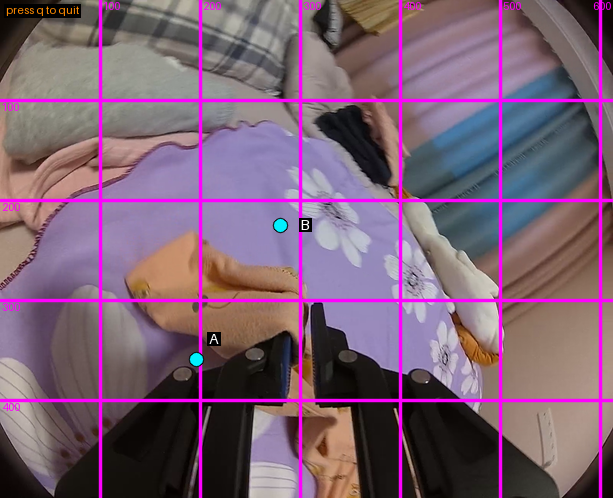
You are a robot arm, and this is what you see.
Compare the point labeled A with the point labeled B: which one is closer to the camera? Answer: The point labeled A
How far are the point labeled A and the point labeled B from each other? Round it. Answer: Approx. 8 in
